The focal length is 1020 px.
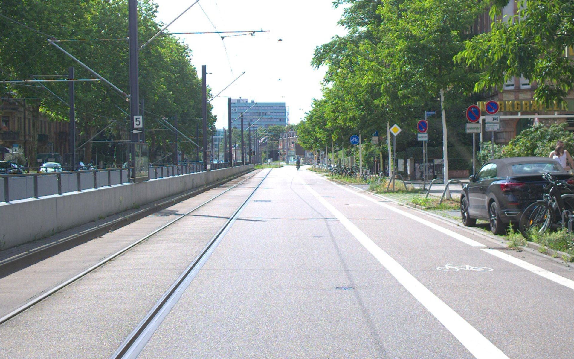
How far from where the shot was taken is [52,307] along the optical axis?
35.7ft

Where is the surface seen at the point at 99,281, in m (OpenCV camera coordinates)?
(-2.38, 1.34, 13.09)

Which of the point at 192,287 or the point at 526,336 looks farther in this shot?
the point at 192,287

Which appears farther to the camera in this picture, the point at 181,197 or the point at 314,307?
the point at 181,197

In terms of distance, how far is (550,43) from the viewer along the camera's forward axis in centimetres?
1582

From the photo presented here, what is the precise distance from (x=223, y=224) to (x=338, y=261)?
8587 mm

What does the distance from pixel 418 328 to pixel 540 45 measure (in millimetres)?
8865

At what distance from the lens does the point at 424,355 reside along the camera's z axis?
8.11 m

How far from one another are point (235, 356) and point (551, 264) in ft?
28.3

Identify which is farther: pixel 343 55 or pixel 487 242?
pixel 343 55

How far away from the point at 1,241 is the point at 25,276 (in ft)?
5.51

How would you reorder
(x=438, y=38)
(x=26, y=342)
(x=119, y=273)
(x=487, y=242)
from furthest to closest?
(x=438, y=38), (x=487, y=242), (x=119, y=273), (x=26, y=342)

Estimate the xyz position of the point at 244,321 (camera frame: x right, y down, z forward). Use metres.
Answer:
(-0.39, 1.37, 9.70)

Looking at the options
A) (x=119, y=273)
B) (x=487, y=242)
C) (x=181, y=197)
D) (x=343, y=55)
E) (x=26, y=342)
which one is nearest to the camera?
(x=26, y=342)

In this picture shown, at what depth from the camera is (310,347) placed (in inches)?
331

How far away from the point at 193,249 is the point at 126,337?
879 centimetres

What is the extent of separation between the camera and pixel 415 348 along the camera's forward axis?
848cm

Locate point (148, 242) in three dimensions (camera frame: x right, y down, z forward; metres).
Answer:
(-2.60, 1.25, 19.53)

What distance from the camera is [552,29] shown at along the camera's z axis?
16.1 m

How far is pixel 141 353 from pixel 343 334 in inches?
73.9

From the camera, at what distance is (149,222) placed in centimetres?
2527

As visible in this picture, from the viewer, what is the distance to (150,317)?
10108 mm

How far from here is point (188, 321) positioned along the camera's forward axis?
9.77 m
